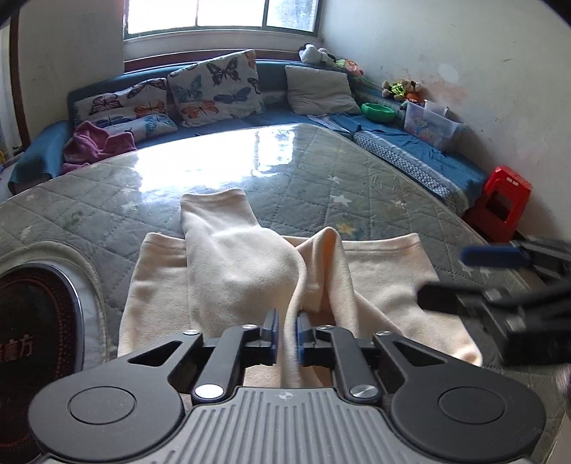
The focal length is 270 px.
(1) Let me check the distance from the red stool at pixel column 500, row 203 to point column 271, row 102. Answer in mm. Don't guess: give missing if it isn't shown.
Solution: 1742
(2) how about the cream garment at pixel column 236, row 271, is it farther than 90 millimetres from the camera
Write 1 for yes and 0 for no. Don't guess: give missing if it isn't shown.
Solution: 1
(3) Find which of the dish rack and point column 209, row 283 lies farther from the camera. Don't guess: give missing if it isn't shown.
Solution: missing
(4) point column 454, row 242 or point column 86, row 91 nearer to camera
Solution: point column 454, row 242
